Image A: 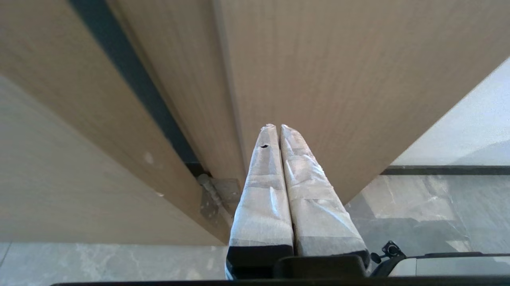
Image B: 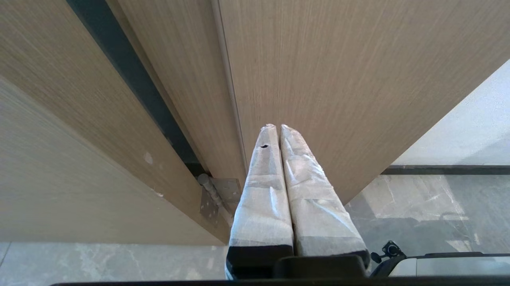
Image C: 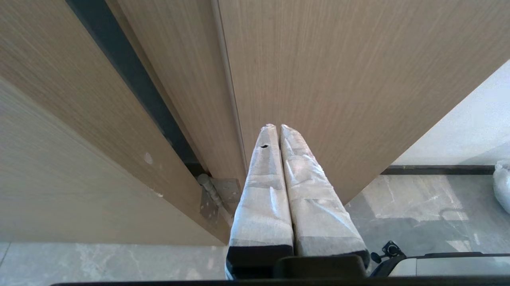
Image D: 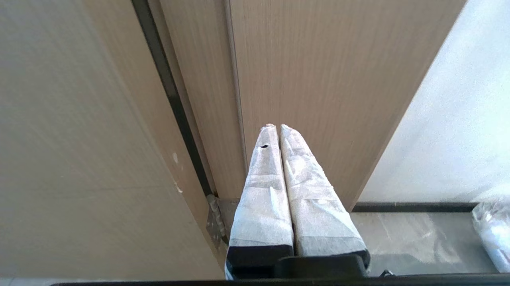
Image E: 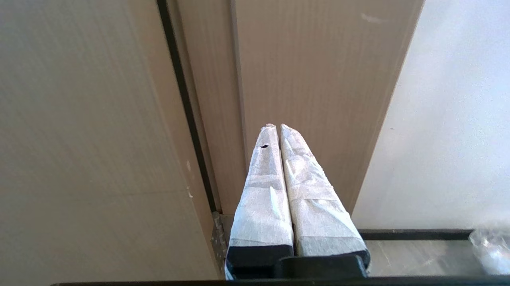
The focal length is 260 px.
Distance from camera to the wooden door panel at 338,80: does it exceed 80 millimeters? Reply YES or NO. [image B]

YES

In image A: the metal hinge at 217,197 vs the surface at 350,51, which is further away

the metal hinge at 217,197

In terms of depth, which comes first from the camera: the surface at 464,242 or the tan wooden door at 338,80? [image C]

the tan wooden door at 338,80

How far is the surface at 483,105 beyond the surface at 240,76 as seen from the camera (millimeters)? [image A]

279 millimeters

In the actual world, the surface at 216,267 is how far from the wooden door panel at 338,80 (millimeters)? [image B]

612 millimeters

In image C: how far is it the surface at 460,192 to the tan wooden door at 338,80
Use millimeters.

760 millimeters

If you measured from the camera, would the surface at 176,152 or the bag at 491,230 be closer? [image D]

the surface at 176,152

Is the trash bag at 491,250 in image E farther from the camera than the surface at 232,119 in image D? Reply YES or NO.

YES

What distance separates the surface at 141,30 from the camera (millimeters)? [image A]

168 millimeters

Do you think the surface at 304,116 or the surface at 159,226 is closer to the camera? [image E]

the surface at 304,116

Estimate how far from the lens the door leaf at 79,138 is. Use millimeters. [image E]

323 millimeters

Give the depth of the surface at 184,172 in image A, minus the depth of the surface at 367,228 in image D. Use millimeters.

-418 millimeters

